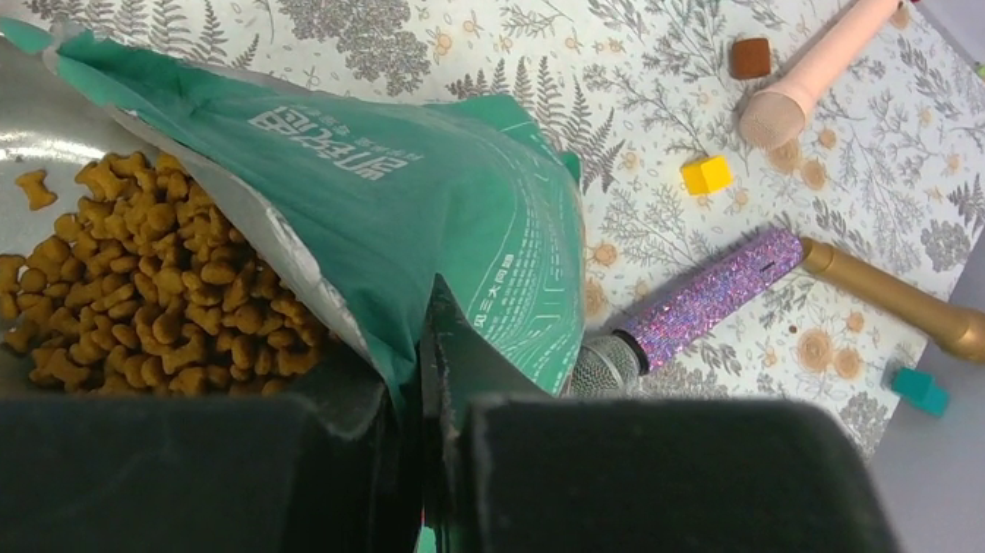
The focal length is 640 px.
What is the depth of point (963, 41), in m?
0.660
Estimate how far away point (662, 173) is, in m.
0.534
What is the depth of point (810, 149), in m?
0.583
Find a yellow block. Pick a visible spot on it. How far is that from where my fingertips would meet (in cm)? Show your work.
Where the fingertips would meet: at (416, 287), depth: about 14.9 cm
Yellow block: at (704, 173), depth: about 51.8 cm
Forward = object depth - fingertip depth = 51.8 - 14.9 = 36.9 cm
Right of the fingertips: about 23.4 cm
Down from the fingertips: about -4.8 cm
Straight-line distance = sqrt(forward^2 + right^2 + down^2) = sqrt(36.9^2 + 23.4^2 + (-4.8)^2) = 44.0 cm
